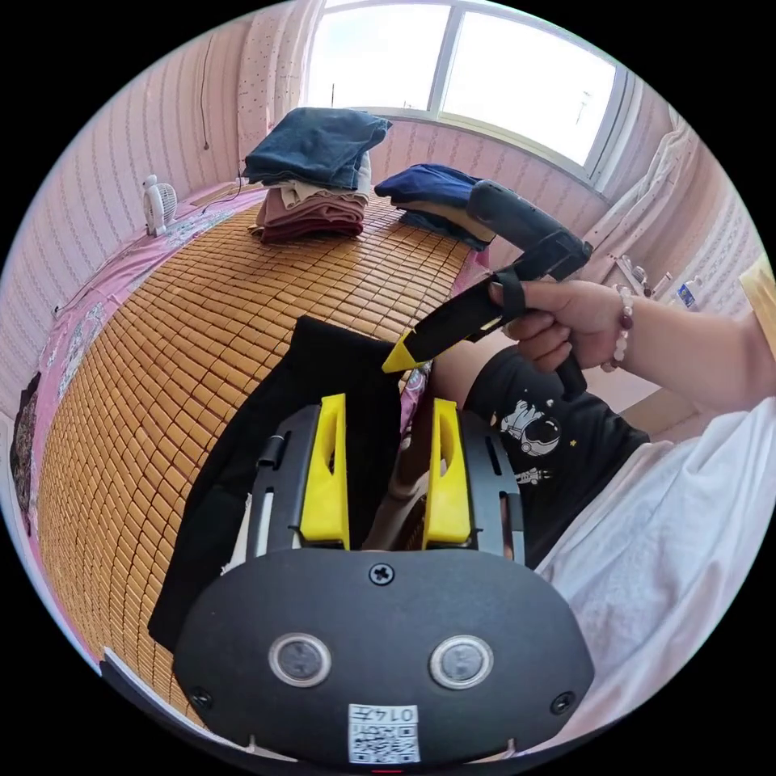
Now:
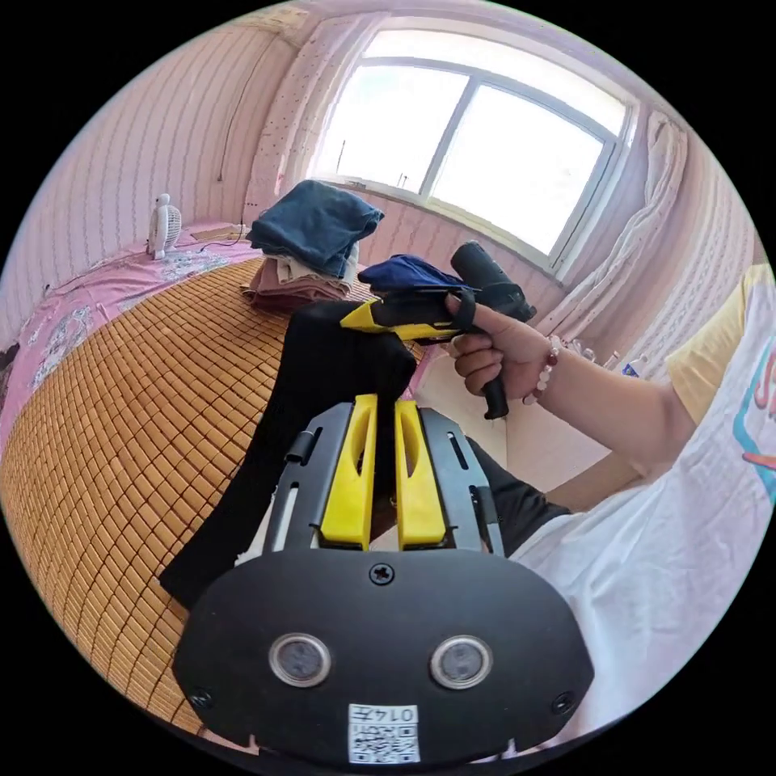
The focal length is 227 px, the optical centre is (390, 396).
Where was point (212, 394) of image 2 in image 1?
[229, 334]
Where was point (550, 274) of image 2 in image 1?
[588, 185]
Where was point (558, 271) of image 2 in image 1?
[597, 182]
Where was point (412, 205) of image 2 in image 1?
[423, 122]
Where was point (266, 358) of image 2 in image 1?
[283, 287]
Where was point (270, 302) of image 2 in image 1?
[281, 233]
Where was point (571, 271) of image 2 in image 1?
[611, 182]
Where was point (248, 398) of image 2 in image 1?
[268, 329]
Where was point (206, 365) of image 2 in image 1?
[220, 309]
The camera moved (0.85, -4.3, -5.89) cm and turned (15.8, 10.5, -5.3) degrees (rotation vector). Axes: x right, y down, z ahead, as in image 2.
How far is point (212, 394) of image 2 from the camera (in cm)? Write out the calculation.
Match in image 1: (229, 334)
Lens distortion: too large to triangulate
Estimated depth ≈ 34.2 cm
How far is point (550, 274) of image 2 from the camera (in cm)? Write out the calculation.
Match in image 1: (588, 185)
Lens distortion: too large to triangulate
Estimated depth ≈ 105.7 cm
